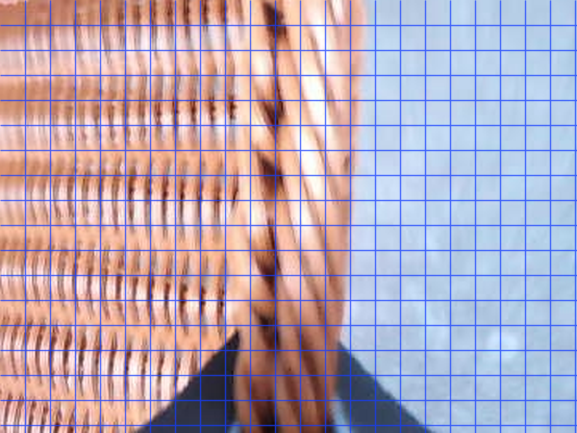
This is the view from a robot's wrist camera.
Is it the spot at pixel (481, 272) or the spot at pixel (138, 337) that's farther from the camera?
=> It's the spot at pixel (481, 272).
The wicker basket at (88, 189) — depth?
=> Looks like 22.5 centimeters.
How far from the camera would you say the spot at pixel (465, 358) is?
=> Somewhere near 27.0 centimeters.
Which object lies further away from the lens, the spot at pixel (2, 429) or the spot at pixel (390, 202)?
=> The spot at pixel (390, 202) is the farther one.
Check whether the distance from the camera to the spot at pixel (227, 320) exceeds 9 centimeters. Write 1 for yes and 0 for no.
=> 1
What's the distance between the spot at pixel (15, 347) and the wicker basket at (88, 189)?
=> Straight line: 5.6 centimeters.
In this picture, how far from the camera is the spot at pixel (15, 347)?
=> 23.0 centimeters.
